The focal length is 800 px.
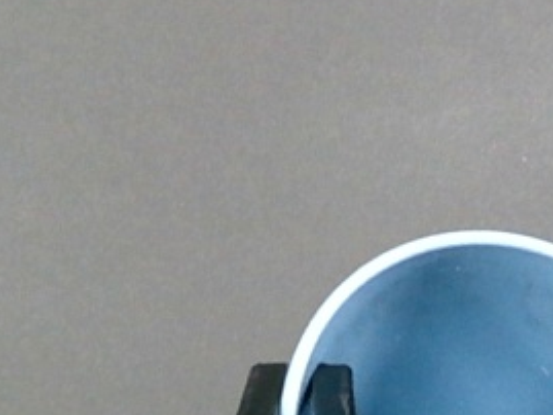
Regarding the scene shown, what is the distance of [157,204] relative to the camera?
10.67 inches

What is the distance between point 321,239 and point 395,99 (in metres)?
0.06

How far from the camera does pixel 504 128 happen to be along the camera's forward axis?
0.977 ft

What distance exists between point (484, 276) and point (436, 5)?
16.2 cm

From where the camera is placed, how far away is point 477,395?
19.6 cm

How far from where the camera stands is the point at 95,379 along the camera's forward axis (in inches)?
10.11

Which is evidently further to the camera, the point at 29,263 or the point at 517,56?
the point at 517,56

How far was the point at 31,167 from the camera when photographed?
26.7 centimetres

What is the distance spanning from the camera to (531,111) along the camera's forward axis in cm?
30.1

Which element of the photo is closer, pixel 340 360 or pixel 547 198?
pixel 340 360

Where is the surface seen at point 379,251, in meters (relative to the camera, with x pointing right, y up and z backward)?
(0.037, -0.015, -0.280)

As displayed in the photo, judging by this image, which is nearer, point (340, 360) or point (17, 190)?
point (340, 360)

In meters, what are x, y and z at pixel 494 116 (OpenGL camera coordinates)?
(0.084, 0.035, -0.298)

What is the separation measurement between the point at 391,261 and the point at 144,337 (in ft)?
0.39

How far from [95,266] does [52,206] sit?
24 millimetres

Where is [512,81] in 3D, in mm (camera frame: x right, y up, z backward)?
(93, 50, -303)

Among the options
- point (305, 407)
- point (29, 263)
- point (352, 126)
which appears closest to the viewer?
point (305, 407)

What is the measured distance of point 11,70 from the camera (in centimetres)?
27.2

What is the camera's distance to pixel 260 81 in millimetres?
286

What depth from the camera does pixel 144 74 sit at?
0.28m

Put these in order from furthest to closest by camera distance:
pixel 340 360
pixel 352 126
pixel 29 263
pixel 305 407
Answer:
pixel 352 126 → pixel 29 263 → pixel 340 360 → pixel 305 407

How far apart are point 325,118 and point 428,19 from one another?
0.197ft

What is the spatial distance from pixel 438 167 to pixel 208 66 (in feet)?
0.30
